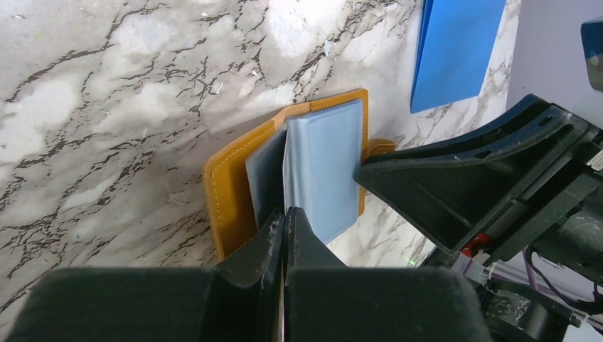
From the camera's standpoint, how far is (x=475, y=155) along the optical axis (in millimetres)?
180

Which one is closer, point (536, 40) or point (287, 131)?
point (287, 131)

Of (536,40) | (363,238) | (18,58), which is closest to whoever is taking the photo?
(18,58)

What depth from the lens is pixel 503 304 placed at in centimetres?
34.9

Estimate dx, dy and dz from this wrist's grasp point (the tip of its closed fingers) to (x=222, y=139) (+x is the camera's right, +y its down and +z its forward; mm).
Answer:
(-34, -37, 6)

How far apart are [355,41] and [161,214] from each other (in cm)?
15.9

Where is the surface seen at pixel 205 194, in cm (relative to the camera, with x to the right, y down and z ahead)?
(-4.6, 0.9, 14.5)

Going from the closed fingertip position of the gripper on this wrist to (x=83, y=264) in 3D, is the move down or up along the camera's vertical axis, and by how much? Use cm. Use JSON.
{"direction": "down", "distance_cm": 1.9}

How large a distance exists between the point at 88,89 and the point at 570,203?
0.755ft

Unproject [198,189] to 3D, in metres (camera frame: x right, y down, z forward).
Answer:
(-0.053, 0.007, 0.154)

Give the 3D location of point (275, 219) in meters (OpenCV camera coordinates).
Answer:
(-0.011, 0.018, 0.122)

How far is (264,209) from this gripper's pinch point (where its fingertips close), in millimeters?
21

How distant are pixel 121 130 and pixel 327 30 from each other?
127mm

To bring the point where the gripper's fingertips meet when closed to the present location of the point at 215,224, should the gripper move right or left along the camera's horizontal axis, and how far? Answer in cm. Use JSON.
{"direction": "left", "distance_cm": 3.6}

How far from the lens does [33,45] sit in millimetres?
99

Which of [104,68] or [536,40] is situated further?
[536,40]

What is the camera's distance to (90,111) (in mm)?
114

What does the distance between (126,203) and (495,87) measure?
470mm

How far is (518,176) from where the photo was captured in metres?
0.170

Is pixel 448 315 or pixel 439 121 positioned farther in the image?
pixel 439 121

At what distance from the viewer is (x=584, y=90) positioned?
435 mm

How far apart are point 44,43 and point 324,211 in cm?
16.3

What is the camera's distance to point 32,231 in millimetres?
112

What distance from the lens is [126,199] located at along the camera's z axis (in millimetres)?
131

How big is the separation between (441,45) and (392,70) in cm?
7.2

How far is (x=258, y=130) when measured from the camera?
16.3cm

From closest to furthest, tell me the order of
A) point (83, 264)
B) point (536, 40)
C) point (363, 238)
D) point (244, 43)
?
point (83, 264) < point (244, 43) < point (363, 238) < point (536, 40)
